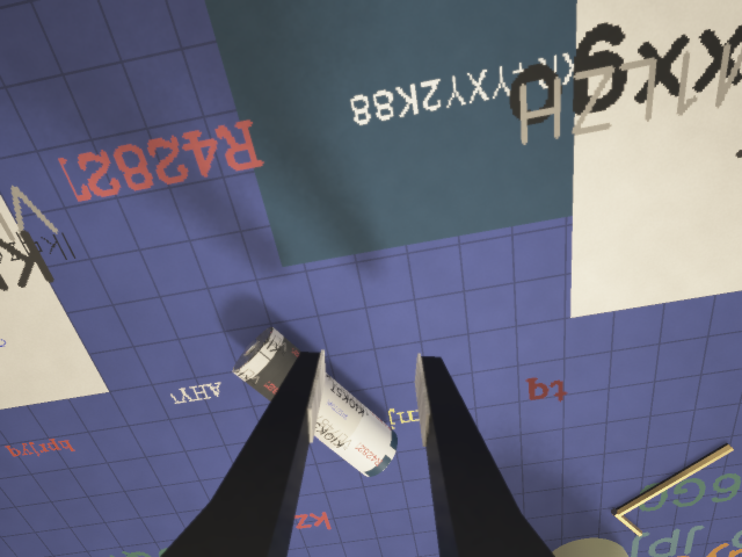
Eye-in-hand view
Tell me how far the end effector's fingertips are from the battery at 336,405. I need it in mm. ~34 mm
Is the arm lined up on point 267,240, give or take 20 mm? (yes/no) No
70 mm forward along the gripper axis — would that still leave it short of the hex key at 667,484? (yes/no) No
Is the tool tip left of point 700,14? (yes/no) Yes
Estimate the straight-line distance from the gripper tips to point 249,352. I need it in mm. ~47 mm
